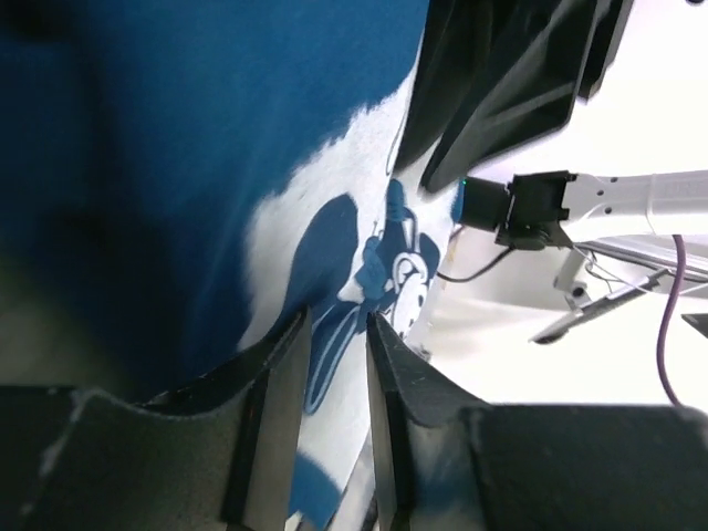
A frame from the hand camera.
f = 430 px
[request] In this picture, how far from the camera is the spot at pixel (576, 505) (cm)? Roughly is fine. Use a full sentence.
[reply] From the viewpoint of this photo, the spot at pixel (576, 505) is 3 centimetres away.
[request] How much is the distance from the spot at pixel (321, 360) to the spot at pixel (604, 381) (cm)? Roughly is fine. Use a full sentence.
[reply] The direct distance between the spot at pixel (321, 360) and the spot at pixel (604, 381) works out to 115 centimetres.
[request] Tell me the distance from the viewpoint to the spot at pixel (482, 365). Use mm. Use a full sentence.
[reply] Looking through the camera, the spot at pixel (482, 365) is about 1350 millimetres away.
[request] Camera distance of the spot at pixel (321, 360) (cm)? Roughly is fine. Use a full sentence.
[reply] The spot at pixel (321, 360) sits 15 centimetres from the camera.
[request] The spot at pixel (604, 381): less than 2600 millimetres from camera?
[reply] Yes.
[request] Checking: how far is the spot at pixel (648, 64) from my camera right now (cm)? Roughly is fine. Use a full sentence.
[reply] The distance between the lens and the spot at pixel (648, 64) is 62 centimetres.
